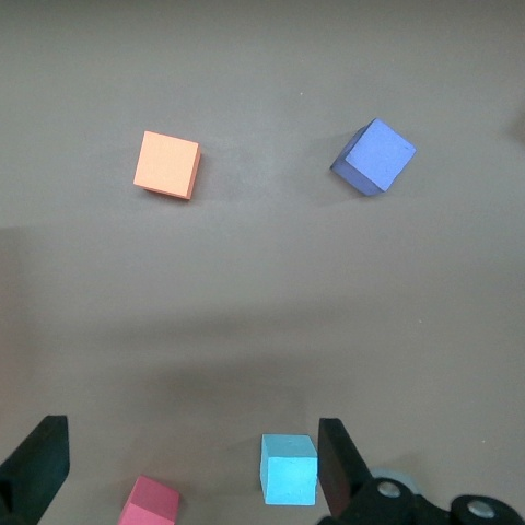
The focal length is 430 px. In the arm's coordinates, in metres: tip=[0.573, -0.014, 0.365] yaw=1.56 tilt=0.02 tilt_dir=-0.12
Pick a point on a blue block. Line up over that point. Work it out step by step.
Blue block: at (377, 153)
Going straight down, the gripper lands at: (214, 285)
Offset right in the image ≈ 0.180 m
Offset up in the image ≈ 0.150 m
Image right, in the arm's axes = (cos(yaw), sin(yaw)) = (cos(1.56), sin(1.56)) = (0.011, 1.000)
Image up, in the arm's axes = (-sin(yaw), cos(yaw)) = (-1.000, 0.011)
Move = offset right * image right + offset up * image up = 0.180 * (0.011, 1.000) + 0.150 * (-1.000, 0.011) = (-0.148, 0.182) m
New position = tip + move = (0.573, -0.014) + (-0.148, 0.182) = (0.425, 0.168) m
Length of the move = sqrt((-0.148)^2 + 0.182^2) = 0.235 m
Already lined up (within 0.02 m)? 0.235 >= 0.02, so no
